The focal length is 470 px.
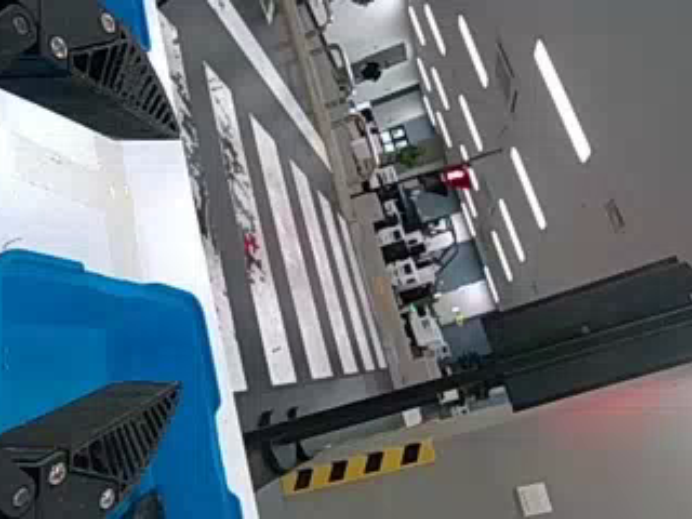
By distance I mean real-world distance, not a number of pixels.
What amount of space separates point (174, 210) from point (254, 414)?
1.912m

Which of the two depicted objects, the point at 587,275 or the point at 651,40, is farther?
the point at 587,275

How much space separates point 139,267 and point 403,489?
208.8 cm

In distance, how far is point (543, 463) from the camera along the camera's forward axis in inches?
83.41

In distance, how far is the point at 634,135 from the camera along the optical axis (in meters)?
3.375

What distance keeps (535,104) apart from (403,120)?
2.637 metres

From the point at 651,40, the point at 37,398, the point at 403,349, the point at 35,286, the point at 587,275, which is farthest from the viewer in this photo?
the point at 403,349

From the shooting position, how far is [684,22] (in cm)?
249.9

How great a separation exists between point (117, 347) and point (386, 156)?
7256 millimetres

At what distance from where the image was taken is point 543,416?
2.157 metres

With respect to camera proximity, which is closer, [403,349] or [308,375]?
[308,375]

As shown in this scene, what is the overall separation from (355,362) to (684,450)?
312.3cm

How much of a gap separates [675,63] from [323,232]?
3.365m

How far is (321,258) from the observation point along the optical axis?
469.3cm

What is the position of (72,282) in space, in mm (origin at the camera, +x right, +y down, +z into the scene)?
(-202, 17, 346)

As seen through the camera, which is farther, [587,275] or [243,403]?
[587,275]

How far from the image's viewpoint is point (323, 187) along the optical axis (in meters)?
6.067

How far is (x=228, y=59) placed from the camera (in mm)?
3836

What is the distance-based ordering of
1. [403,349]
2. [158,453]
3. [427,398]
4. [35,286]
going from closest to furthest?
[35,286], [158,453], [427,398], [403,349]

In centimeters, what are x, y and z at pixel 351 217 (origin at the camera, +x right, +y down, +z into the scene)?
(8.2, -64.3, 718.2)

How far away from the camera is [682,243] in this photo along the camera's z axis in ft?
10.567

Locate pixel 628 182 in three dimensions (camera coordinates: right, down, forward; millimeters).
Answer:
(2244, -611, 3703)

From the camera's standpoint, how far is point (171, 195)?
0.673 m
